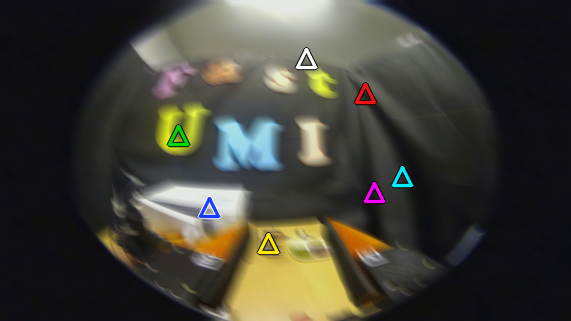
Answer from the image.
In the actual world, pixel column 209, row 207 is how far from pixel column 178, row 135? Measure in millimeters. My estimate is 611 millimetres.
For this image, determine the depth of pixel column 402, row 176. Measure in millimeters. Looks like 613 millimetres.
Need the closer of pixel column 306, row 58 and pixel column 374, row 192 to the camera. The closer one is pixel column 374, row 192.
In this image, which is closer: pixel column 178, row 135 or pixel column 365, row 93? Pixel column 178, row 135.
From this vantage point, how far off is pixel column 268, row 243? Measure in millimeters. Estimated at 431 millimetres.
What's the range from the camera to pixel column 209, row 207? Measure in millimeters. Depth: 352 millimetres.
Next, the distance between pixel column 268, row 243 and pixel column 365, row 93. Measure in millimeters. About 1185 millimetres, straight-line.
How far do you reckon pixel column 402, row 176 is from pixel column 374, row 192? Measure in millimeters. approx 212 millimetres
